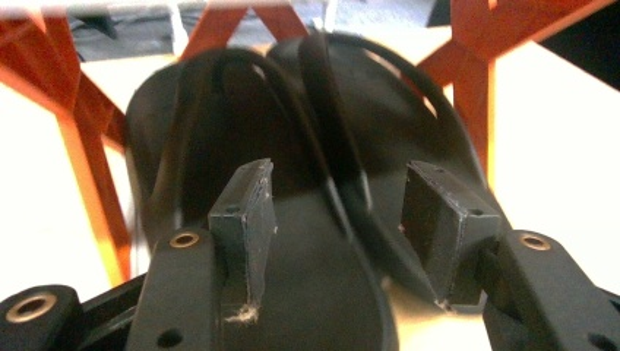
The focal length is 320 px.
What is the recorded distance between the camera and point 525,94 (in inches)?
13.96

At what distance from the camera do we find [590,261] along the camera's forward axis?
216 millimetres

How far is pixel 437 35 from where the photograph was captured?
0.447 metres

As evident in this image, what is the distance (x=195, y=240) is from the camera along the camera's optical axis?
0.226ft

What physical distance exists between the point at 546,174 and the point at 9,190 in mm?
407

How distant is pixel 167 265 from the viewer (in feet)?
0.201

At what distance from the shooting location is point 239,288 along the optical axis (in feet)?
0.246

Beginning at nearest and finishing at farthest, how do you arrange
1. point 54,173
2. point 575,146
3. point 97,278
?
point 97,278 < point 54,173 < point 575,146

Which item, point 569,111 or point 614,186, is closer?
point 614,186

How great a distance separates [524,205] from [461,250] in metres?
0.212

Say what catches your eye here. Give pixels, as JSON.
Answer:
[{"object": "orange legs", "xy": [478, 81]}]

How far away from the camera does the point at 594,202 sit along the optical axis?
0.830ft

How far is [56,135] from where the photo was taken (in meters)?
0.251

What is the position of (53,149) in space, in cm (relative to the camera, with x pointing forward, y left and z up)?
(24.1, 19.6, 2.0)

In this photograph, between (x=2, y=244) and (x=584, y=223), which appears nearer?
(x=2, y=244)

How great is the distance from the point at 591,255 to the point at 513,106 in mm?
176

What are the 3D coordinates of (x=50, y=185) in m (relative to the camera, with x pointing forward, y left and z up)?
(0.219, 0.181, -0.006)

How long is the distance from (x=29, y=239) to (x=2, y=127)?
0.122 m
